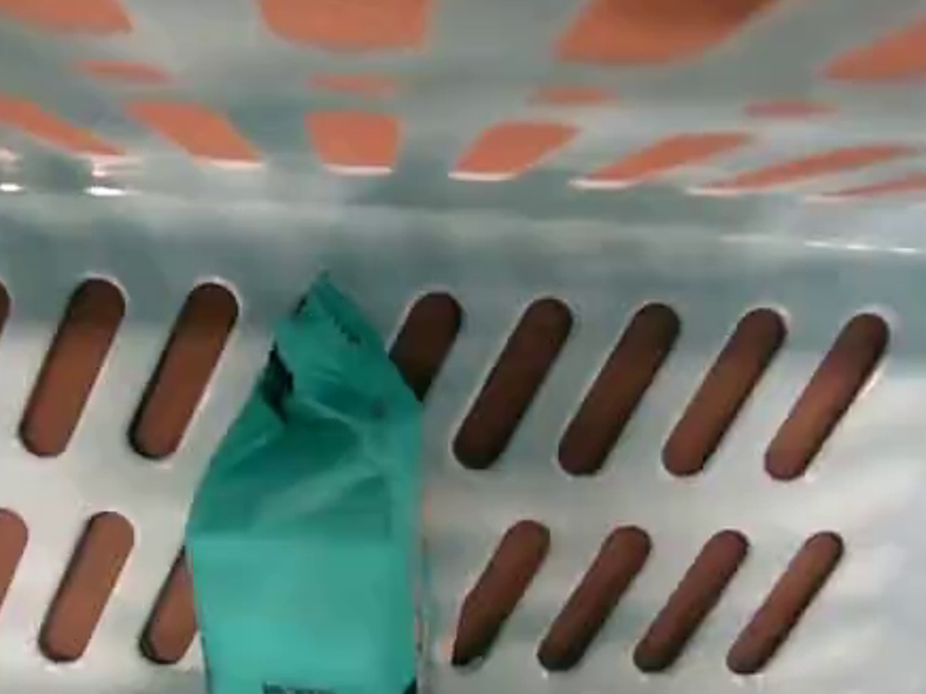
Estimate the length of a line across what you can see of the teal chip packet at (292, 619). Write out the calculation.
True size ≈ 3.5 cm
Edge pixels: (198, 622), (421, 616)
Size in pixels = √((421 - 198)² + (622 - 616)²) = 223 px
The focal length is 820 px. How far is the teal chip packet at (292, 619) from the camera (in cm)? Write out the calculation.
Depth = focal length × true size / size in pixels = 820 × 3.5 / 223 = 12.9 cm
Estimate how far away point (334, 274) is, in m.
0.159
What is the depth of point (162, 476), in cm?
16.9
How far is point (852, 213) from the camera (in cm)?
15.8
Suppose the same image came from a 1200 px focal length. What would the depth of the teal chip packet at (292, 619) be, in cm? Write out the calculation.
Depth = focal length × true size / size in pixels = 1200 × 3.5 / 223 = 18.8 cm
